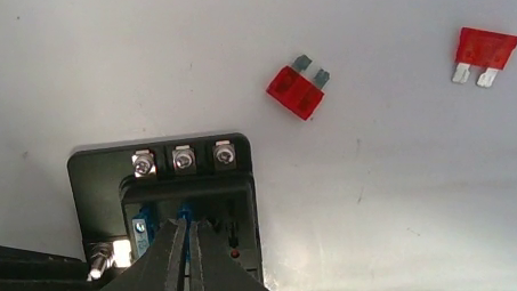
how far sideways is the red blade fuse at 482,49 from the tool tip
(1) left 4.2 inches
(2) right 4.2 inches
2
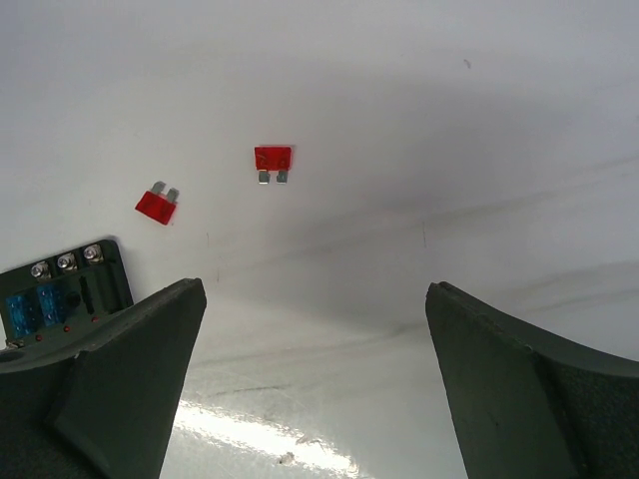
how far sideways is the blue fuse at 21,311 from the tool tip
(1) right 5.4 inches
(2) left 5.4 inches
2
